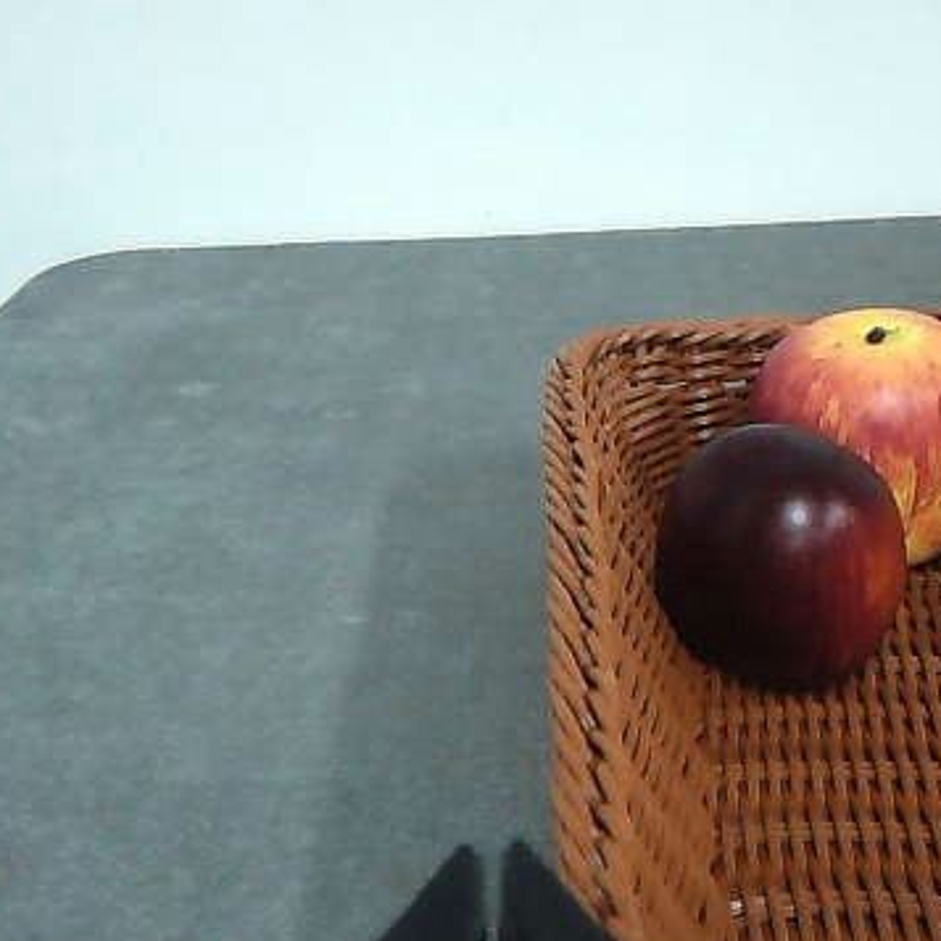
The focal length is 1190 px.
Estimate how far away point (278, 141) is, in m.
0.68
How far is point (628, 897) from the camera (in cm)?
19.3
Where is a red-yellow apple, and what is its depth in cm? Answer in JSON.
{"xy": [886, 380], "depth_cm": 32.7}
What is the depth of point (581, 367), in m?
0.37
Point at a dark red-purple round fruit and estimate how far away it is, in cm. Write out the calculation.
Position in the image: (781, 562)
Edges: (762, 678), (803, 428)
Size in the image = sqrt((803 - 762)^2 + (678 - 428)^2) = 253 px
Physical size ≈ 6.5 cm
Depth = focal length * physical size / size in the image = 1190 * 6.5 / 253 = 30.6 cm
